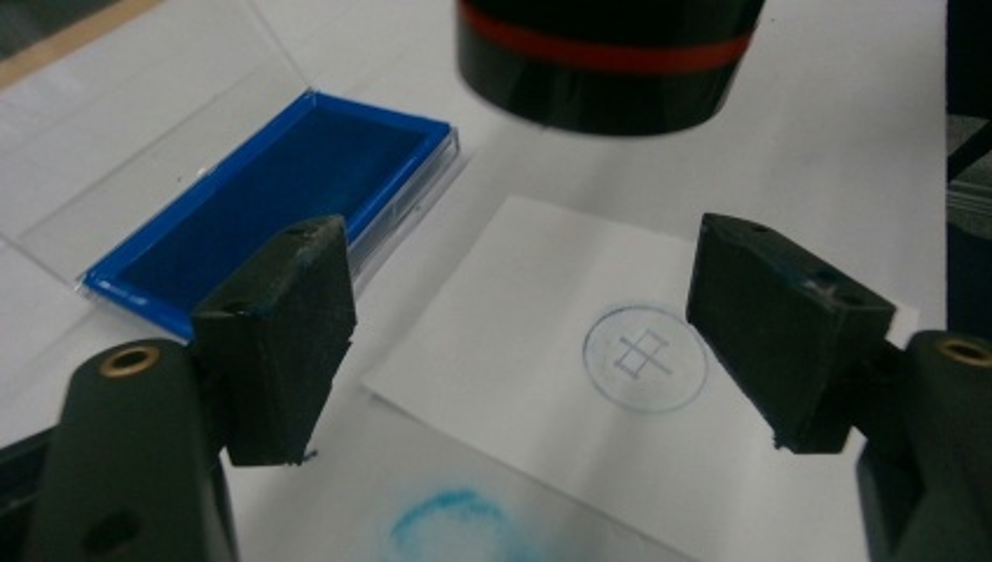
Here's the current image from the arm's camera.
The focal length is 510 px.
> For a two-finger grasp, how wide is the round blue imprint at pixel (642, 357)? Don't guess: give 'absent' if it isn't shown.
Probably around 39 millimeters.
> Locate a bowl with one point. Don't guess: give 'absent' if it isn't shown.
absent
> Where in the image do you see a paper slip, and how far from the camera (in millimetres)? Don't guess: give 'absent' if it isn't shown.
(562, 352), 170 millimeters
